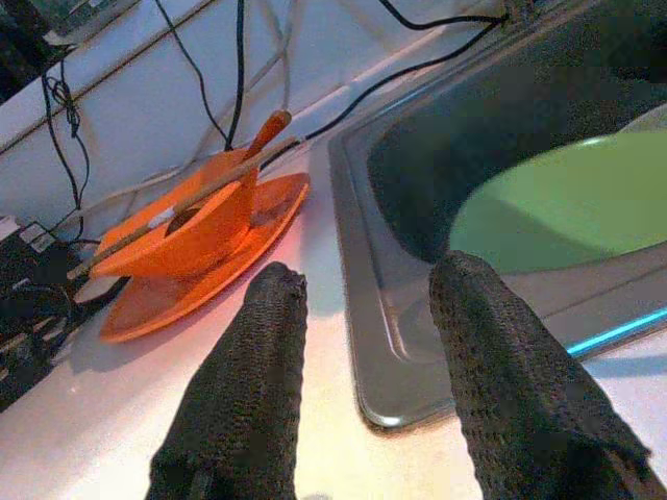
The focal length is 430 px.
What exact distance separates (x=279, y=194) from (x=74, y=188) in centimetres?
36.7

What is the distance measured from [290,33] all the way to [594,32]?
13.58 inches

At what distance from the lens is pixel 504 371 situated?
0.214 feet

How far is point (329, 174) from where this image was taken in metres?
0.44

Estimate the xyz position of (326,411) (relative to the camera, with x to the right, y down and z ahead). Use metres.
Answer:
(-0.004, 0.070, 0.184)

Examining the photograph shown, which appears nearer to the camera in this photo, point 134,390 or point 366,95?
point 134,390

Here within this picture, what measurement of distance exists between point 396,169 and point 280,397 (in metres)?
0.41

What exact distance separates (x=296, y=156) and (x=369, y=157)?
0.14 m

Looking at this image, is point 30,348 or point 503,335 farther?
point 30,348

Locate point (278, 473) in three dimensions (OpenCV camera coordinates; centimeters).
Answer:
(-0.9, 3.4, 6.4)

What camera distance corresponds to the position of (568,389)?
59 millimetres

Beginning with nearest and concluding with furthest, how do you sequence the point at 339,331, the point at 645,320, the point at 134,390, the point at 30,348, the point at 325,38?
the point at 645,320
the point at 339,331
the point at 134,390
the point at 30,348
the point at 325,38

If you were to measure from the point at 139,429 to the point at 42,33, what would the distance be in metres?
0.47

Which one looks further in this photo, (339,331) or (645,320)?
(339,331)

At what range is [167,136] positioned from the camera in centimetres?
55.9

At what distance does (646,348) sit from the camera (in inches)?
5.27

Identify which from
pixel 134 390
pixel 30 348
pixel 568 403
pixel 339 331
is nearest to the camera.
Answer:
pixel 568 403

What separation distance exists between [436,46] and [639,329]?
0.48m

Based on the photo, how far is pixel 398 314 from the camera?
20.9 cm

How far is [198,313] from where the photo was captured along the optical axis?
337mm

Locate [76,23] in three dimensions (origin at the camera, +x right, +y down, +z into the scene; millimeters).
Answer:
(-283, -253, 452)

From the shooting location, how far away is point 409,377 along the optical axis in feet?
0.57

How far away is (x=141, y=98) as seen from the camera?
533mm
